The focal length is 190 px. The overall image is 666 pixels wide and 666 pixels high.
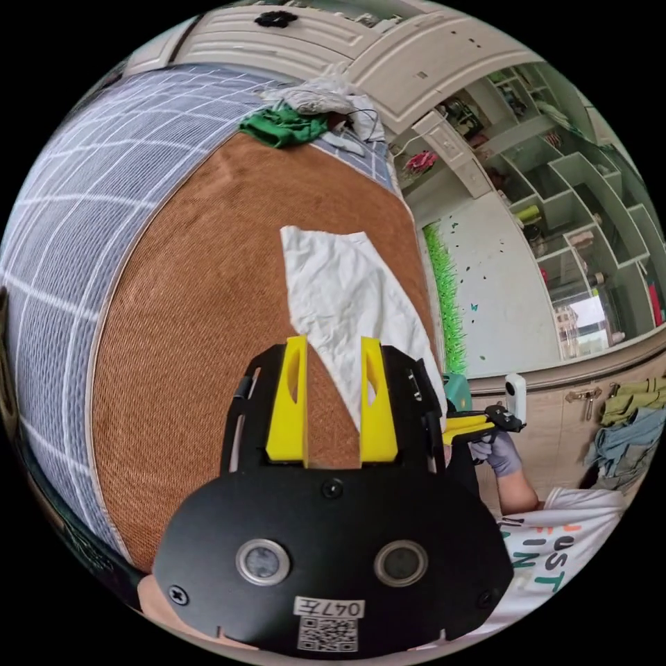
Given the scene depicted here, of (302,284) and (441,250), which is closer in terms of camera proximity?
(302,284)

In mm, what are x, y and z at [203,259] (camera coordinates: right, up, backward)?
(-217, 132, -262)

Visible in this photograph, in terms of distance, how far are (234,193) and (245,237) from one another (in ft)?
0.43

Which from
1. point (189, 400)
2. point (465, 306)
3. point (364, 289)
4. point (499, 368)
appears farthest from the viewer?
point (465, 306)

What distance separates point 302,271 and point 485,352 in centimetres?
158.9

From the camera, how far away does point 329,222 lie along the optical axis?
17.51 inches

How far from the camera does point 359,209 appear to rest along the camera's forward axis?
0.53 m

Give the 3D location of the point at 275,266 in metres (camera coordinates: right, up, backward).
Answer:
(-0.111, 0.134, -0.335)

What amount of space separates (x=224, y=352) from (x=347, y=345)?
21.1cm

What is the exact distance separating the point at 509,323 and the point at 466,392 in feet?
2.11

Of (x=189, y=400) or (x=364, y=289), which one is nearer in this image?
(x=189, y=400)

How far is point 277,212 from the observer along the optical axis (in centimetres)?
36.4

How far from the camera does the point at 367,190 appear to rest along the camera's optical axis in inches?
23.23

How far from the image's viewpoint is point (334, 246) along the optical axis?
409 mm

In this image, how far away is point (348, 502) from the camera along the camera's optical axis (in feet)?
0.14

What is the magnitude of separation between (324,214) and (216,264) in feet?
1.02

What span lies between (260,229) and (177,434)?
378 millimetres

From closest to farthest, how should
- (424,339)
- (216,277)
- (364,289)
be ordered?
1. (216,277)
2. (364,289)
3. (424,339)

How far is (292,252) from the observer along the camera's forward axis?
13.92 inches

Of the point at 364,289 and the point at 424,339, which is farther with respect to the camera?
the point at 424,339

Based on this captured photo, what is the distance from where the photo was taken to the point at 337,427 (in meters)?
0.32

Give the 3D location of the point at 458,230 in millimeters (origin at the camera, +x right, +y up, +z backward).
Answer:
(1247, 1095, -1551)

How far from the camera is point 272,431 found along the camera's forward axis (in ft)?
0.23
